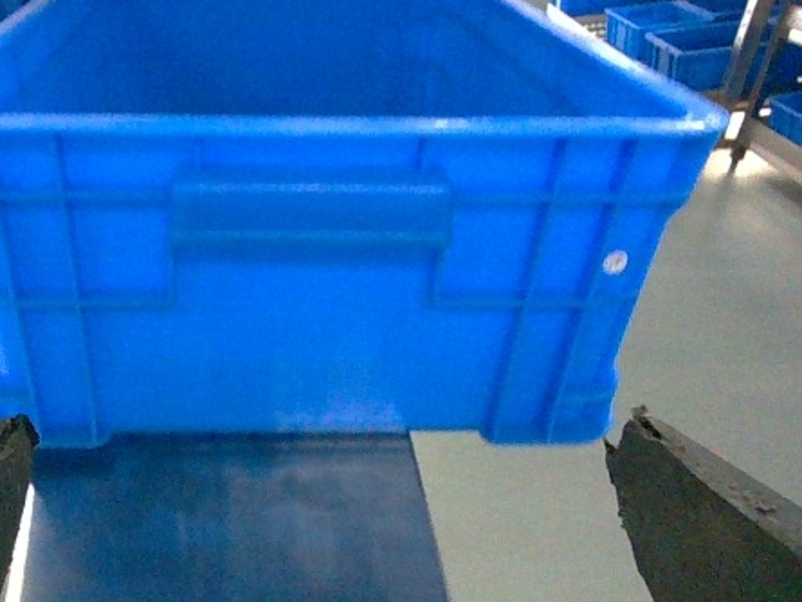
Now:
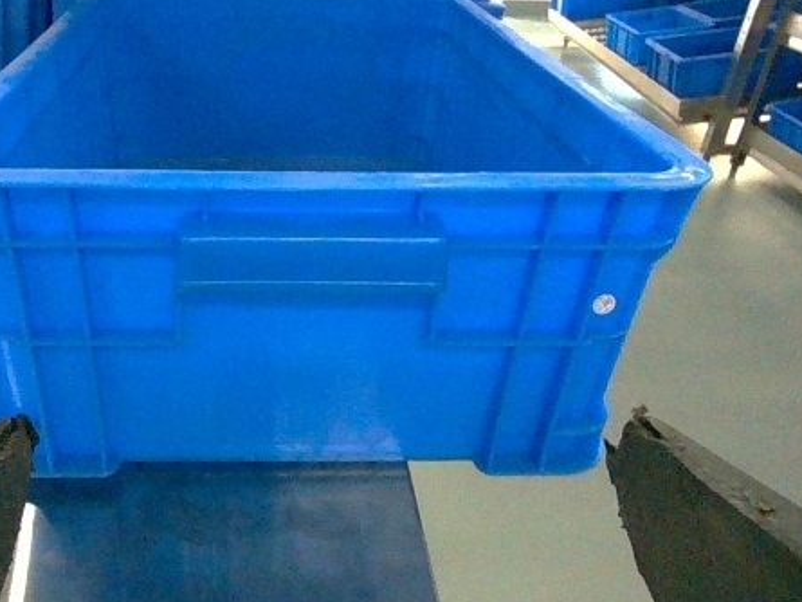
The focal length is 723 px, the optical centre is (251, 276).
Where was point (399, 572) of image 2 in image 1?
[402, 543]
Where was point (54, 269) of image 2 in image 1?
[42, 223]
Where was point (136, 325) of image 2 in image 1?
[127, 284]
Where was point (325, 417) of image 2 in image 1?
[325, 384]
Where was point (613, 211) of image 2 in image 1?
[624, 164]
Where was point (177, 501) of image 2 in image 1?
[171, 473]
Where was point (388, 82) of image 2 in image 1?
[388, 58]
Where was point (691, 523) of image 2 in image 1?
on the gripper
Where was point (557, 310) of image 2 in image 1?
[567, 269]
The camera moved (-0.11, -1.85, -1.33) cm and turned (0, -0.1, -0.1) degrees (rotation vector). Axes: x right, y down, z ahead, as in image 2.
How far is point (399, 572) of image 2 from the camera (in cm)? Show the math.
Match in image 1: (402, 543)
Lens distortion: small
Corrected for the turn = (402, 543) rotated by (0, 0.1, 0.1) degrees = (403, 543)
Parallax in y = 543 − 572 = -29 px
Pixels from centre = 543 − 276 = 267 px
Depth = (focal length × move down − pixels from centre × move ahead) / parallax = (723 × (-1.85) − 267 × (-1.33)) / (-29) = (-1337.55 − (-355.11)) / (-29) = -982.44 / (-29) = 33.9 cm
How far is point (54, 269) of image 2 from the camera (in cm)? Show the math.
Match in image 1: (42, 223)
Lens distortion: small
Corrected for the turn = (42, 223) rotated by (0, 0.1, 0.1) degrees = (43, 223)
Parallax in y = 223 − 269 = -46 px
Pixels from centre = 223 − 276 = -53 px
Depth = (focal length × move down − pixels from centre × move ahead) / parallax = (723 × (-1.85) − (-53) × (-1.33)) / (-46) = (-1337.55 − 70.49) / (-46) = -1408.04 / (-46) = 30.6 cm
